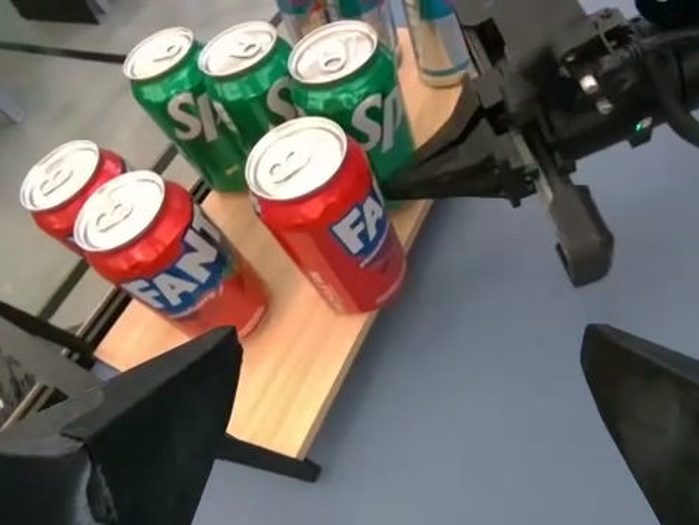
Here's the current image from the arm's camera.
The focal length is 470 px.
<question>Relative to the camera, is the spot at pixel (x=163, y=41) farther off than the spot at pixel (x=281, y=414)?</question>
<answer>yes</answer>
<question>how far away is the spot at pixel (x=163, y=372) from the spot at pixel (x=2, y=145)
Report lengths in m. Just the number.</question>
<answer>2.869</answer>
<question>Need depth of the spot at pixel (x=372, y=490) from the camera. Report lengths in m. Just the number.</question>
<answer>0.302</answer>
